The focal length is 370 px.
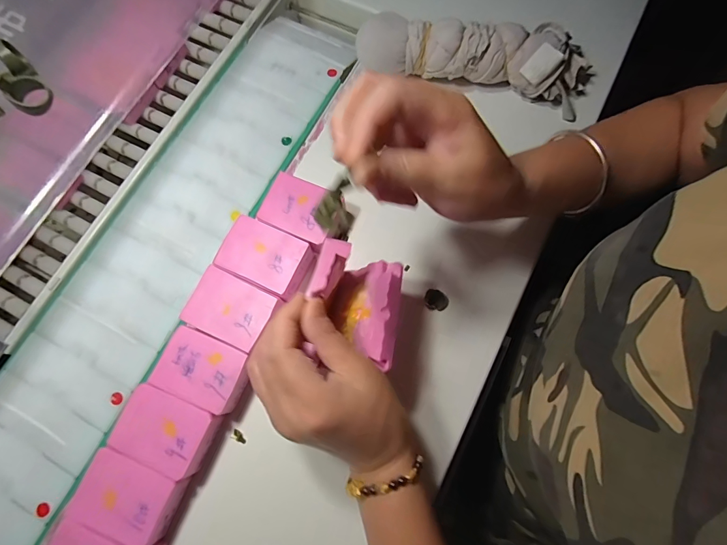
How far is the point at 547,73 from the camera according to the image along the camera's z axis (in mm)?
361

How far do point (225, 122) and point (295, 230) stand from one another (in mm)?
161

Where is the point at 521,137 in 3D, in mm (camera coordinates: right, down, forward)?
(173, -149, 409)

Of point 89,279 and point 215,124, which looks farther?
point 215,124

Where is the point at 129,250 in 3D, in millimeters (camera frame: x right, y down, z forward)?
(-225, -22, 358)

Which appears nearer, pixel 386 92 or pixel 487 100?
pixel 386 92

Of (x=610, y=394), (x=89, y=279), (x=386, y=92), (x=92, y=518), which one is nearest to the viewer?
(x=386, y=92)

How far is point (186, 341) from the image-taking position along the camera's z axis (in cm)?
30.8

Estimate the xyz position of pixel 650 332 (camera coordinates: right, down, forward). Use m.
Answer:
(0.157, 0.033, 0.203)

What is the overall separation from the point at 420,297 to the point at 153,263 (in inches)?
10.08

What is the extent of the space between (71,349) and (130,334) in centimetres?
5.3

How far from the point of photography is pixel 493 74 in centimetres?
37.9

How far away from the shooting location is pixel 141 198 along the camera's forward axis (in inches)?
14.54

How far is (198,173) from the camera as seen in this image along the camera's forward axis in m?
0.376

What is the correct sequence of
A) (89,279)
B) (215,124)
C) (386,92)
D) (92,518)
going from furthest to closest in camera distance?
1. (215,124)
2. (89,279)
3. (92,518)
4. (386,92)

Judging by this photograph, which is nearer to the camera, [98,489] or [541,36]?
[98,489]

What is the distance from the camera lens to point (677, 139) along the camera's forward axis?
0.281m

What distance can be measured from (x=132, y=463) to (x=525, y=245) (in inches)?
14.74

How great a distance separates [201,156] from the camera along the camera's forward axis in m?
0.381

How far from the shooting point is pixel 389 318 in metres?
0.274

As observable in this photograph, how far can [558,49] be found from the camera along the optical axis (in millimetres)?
356

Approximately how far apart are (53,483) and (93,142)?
0.280 m

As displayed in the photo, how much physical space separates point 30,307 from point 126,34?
0.310 m
